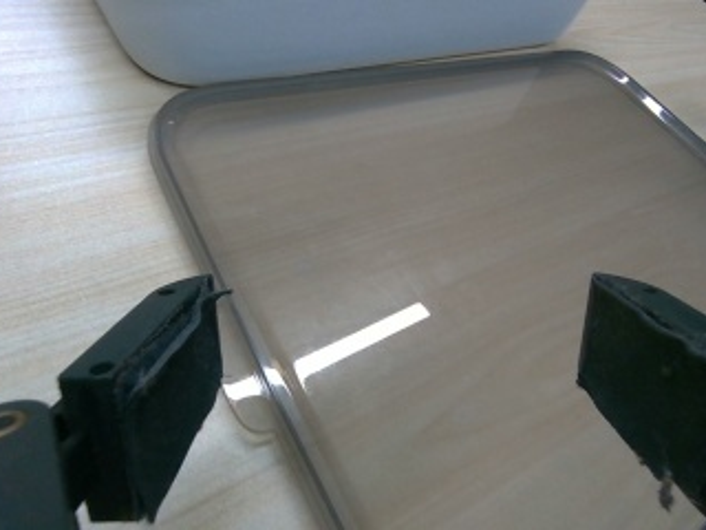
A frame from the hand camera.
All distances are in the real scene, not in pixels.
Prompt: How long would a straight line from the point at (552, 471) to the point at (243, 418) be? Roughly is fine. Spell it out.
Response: ninety-nine millimetres

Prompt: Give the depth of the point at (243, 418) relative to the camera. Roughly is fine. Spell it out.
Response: one hundred thirty-six millimetres

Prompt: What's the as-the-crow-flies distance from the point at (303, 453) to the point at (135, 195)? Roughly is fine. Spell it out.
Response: one hundred six millimetres

